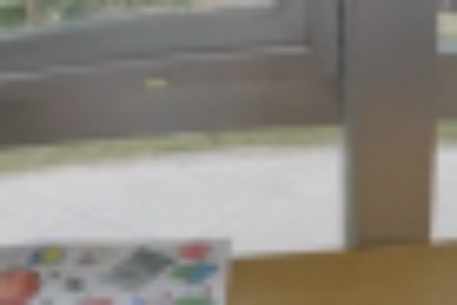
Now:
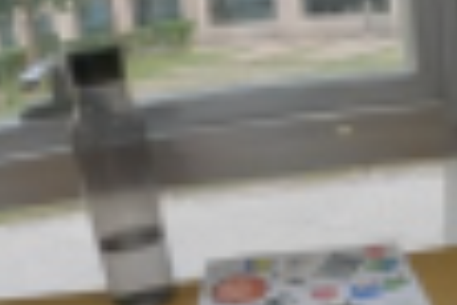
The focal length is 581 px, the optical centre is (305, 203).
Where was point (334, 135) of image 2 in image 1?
[146, 89]
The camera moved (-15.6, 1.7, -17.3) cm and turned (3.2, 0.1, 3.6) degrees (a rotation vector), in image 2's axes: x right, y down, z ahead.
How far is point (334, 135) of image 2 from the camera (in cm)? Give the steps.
In image 1: (146, 89)
Lens distortion: too large to triangulate
Estimated depth ≈ 61.7 cm
